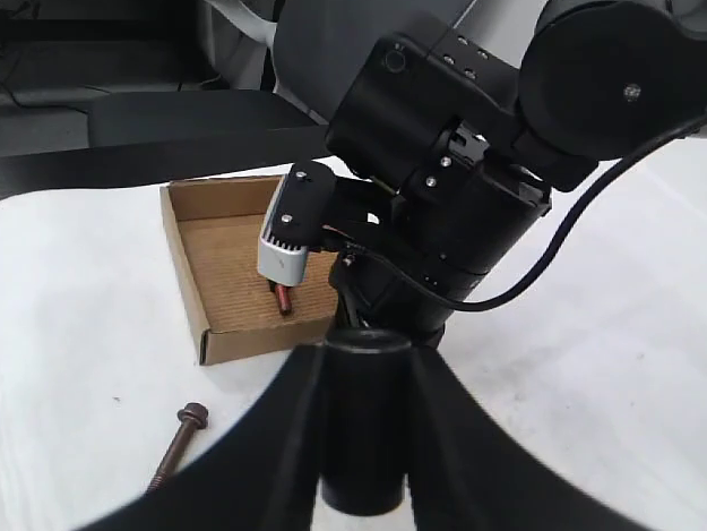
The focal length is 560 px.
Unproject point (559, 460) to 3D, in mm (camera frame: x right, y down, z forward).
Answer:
(150, 142, 417)

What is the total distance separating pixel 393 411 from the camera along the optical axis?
0.108m

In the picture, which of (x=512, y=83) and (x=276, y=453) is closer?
(x=276, y=453)

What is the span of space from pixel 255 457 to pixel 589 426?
0.430 meters

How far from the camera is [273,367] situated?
409 mm

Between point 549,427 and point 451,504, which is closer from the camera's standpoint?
point 451,504

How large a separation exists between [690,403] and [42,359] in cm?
50.7

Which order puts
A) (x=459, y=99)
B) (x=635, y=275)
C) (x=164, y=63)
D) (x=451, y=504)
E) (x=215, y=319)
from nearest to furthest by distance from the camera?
(x=451, y=504) < (x=459, y=99) < (x=215, y=319) < (x=635, y=275) < (x=164, y=63)

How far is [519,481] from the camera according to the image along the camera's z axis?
0.071 meters

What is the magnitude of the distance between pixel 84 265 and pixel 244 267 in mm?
120

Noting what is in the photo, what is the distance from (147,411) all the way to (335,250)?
0.575 ft

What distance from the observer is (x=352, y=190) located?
11.79 inches

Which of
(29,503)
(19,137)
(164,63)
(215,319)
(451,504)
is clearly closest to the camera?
(451,504)

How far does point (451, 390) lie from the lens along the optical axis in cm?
9.7

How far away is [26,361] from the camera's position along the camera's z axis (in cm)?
36.5

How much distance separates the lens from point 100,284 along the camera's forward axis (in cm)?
42.0

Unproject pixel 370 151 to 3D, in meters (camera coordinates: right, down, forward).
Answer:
(0.008, -0.056, 0.273)

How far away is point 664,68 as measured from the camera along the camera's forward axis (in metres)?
0.211

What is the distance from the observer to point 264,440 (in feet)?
0.264

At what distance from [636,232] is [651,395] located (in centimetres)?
24.6

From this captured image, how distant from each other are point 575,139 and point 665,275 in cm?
45.6

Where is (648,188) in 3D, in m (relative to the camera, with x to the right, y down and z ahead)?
(0.395, -0.103, 0.747)

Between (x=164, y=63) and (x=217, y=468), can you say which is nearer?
(x=217, y=468)
